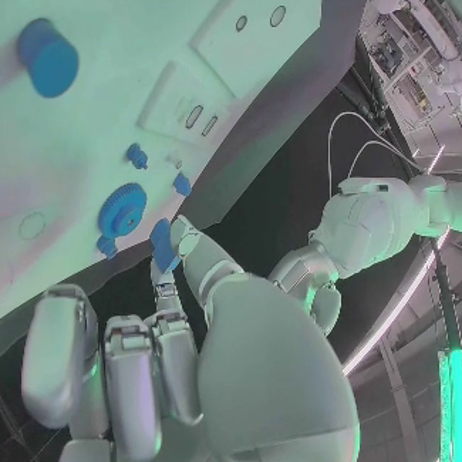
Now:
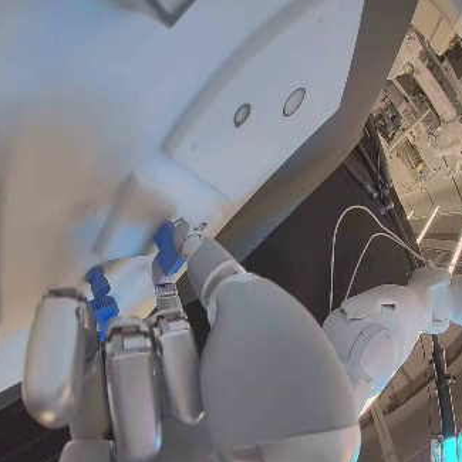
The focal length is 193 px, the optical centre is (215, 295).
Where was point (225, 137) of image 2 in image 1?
[231, 38]
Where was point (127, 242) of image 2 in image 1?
[161, 117]
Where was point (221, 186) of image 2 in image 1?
[228, 81]
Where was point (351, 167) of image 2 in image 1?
[347, 91]
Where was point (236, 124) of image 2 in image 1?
[238, 29]
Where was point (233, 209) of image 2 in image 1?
[238, 111]
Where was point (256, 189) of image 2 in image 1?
[255, 95]
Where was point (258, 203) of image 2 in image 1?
[257, 113]
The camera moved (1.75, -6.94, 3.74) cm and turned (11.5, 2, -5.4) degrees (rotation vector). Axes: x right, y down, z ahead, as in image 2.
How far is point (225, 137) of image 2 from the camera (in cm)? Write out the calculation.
Match in image 1: (231, 38)
Lens distortion: too large to triangulate
Depth: about 9.9 cm
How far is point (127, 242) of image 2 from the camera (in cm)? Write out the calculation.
Match in image 1: (161, 117)
Lens distortion: too large to triangulate
Depth: about 11.9 cm
